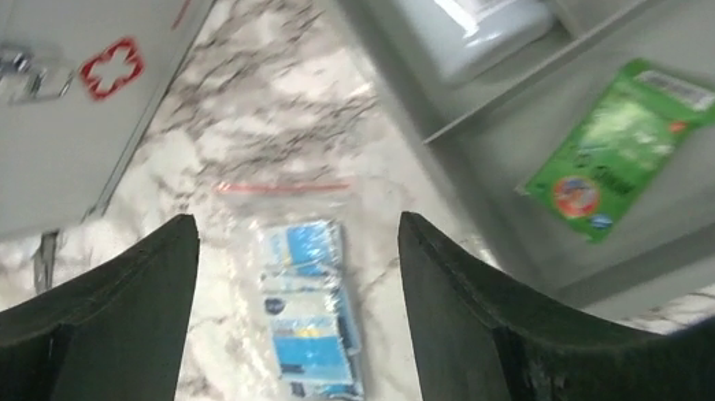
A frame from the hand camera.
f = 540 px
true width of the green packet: 1.2 inches
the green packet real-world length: 2.4 inches
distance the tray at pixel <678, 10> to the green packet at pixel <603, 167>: 2.5 inches
